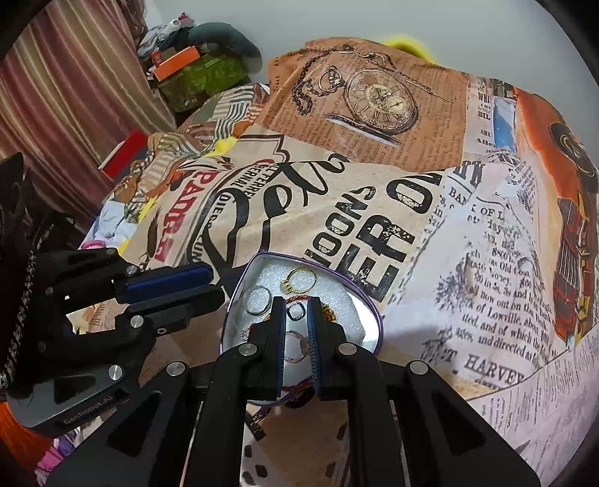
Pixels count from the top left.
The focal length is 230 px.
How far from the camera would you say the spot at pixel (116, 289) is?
Somewhere near 0.100 m.

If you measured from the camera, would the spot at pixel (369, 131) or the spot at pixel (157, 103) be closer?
The spot at pixel (369, 131), by the look of it.

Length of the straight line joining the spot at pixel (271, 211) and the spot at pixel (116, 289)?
Estimated: 0.150 m.

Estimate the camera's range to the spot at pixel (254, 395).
Maybe 0.066 m.

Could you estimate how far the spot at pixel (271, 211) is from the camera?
The spot at pixel (271, 211) sits about 0.214 m away.

